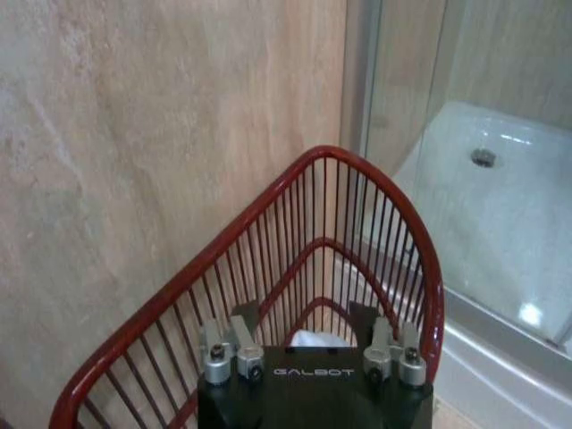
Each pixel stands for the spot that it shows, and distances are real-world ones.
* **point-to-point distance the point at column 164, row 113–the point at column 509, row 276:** 52.2 centimetres
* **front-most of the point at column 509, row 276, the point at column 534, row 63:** The point at column 534, row 63
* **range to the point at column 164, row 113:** 26.8 centimetres
